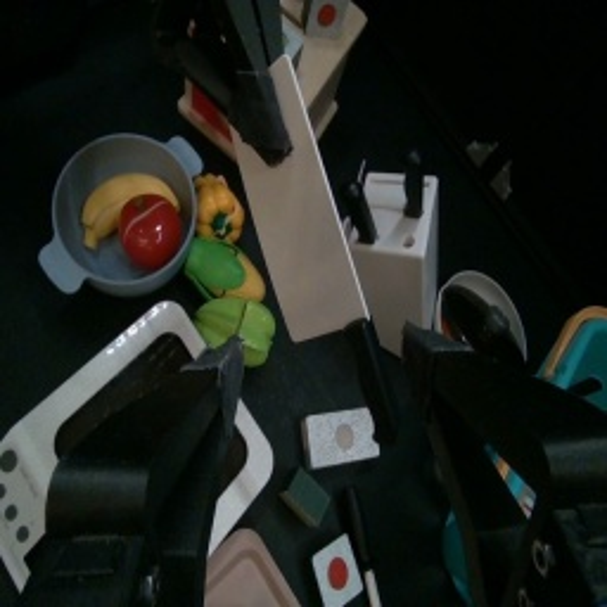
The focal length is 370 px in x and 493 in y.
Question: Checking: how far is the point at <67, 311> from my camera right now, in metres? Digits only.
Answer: 0.384

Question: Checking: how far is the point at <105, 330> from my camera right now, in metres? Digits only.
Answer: 0.389

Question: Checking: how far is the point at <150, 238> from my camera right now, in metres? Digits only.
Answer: 0.376

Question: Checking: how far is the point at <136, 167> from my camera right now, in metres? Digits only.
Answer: 0.417

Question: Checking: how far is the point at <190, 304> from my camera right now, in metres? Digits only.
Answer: 0.422

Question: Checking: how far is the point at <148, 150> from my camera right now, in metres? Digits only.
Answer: 0.412

